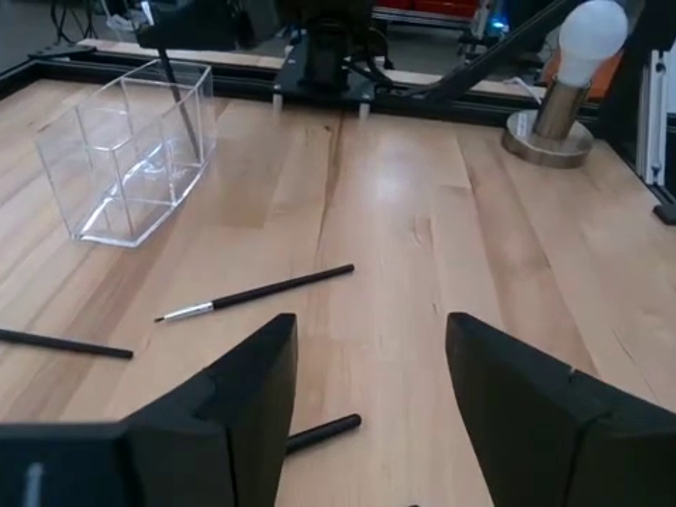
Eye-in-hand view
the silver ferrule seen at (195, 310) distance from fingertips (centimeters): 20.3
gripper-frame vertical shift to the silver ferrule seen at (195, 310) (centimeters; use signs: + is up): -7.4
